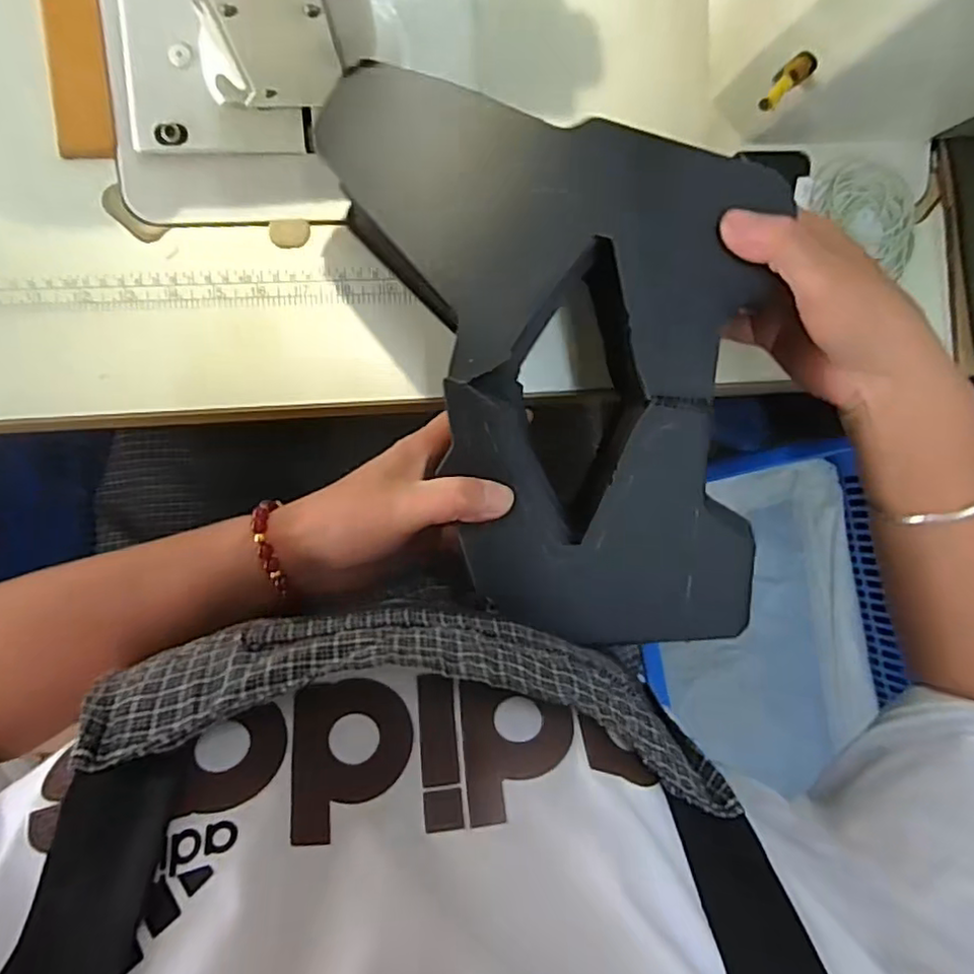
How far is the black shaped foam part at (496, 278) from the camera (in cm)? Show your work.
Opposite edges: (587, 120), (583, 643)
Real span: about 25.0 cm
Span in the image = sqrt((587 - 583)^2 + (643 - 120)^2) = 523 px
Focal length: about 640 px
Depth = focal length * real span / span in the image = 640 * 25.0 / 523 = 30.6 cm
